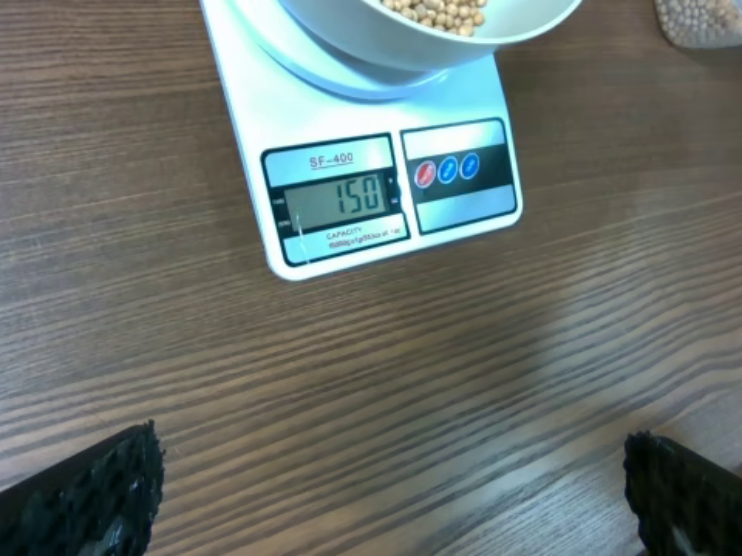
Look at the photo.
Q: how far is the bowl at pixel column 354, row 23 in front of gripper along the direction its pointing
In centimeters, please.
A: 13.6 cm or so.
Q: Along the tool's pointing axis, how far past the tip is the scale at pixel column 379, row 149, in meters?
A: Around 0.185 m forward.
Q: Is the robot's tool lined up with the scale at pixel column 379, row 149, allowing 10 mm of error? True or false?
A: False
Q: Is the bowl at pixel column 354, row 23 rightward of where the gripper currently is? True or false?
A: False
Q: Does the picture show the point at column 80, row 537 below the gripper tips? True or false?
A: True.
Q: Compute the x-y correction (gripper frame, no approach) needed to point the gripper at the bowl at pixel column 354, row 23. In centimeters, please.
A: Move the gripper 1.9 cm left and 7.6 cm up.
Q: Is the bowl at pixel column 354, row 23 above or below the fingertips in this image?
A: In the image, the bowl at pixel column 354, row 23 is above the fingertips.
